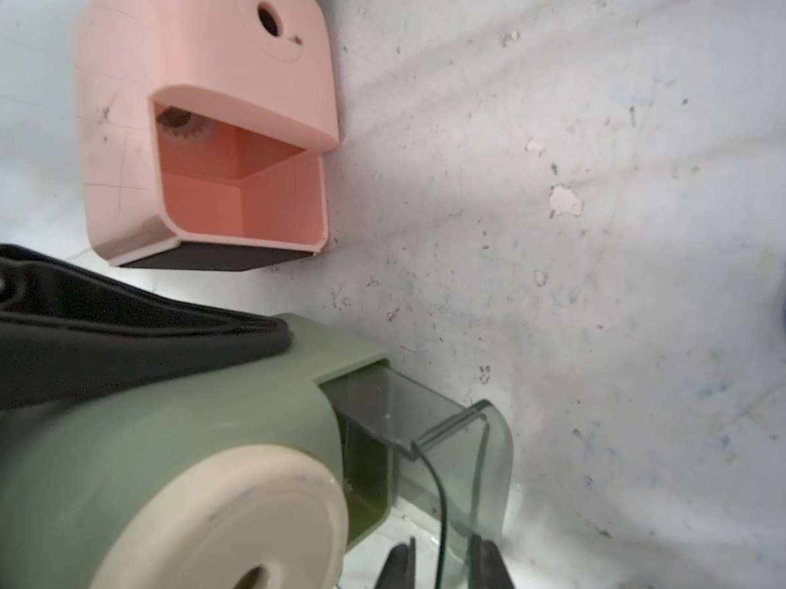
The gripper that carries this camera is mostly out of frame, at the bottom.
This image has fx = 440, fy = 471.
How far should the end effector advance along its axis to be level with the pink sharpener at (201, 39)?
approx. 0.060 meters
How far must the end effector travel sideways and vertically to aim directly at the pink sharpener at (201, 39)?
left 0.059 meters / up 0.097 meters
